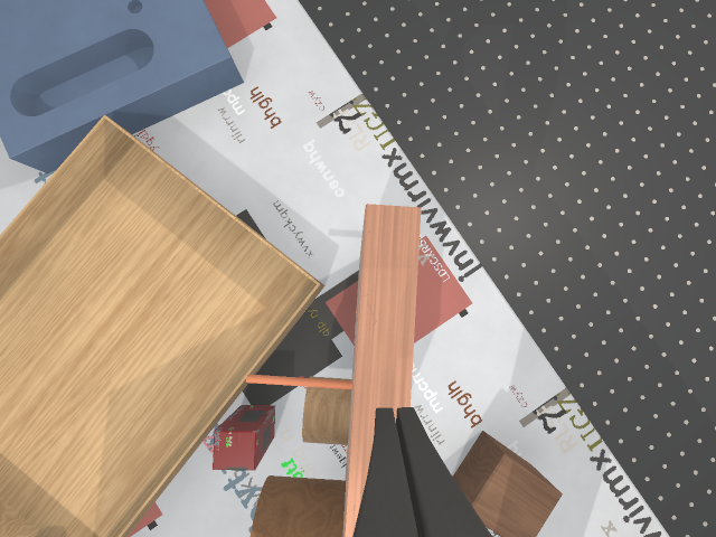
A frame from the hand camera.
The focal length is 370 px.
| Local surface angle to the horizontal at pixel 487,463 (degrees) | 90 |
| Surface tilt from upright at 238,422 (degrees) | 0 |
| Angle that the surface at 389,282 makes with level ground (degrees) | 0 |
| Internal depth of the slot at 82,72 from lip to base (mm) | 21 |
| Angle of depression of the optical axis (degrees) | 86 |
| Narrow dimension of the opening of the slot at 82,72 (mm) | 35 |
